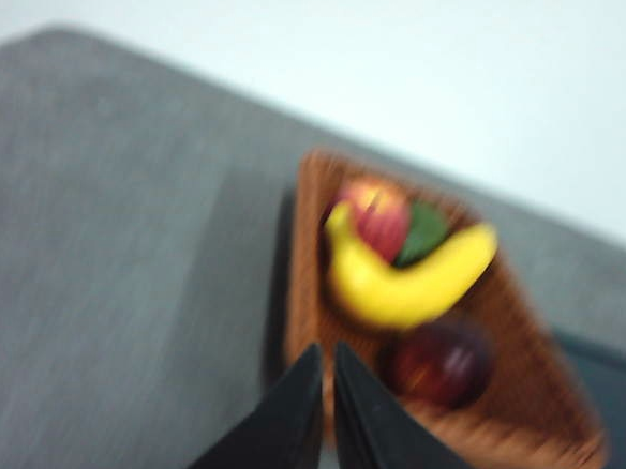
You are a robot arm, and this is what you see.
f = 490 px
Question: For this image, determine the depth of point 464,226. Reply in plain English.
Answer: The distance from the camera to point 464,226 comes out to 0.478m.

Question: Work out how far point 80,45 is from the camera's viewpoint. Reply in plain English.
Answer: The distance from the camera to point 80,45 is 0.628m.

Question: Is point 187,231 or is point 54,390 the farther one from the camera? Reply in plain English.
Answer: Of point 187,231 and point 54,390, the more distant from the viewpoint is point 187,231.

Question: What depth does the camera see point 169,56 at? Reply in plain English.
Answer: Relative to the camera, point 169,56 sits at a depth of 0.681m.

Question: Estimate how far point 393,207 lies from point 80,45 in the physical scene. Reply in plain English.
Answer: The vector from point 80,45 to point 393,207 has a length of 0.480m.

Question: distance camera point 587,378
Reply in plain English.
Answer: Point 587,378 appears at a camera distance of 0.442m.

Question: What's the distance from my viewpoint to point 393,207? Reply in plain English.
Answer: Point 393,207 is at a depth of 0.389m.

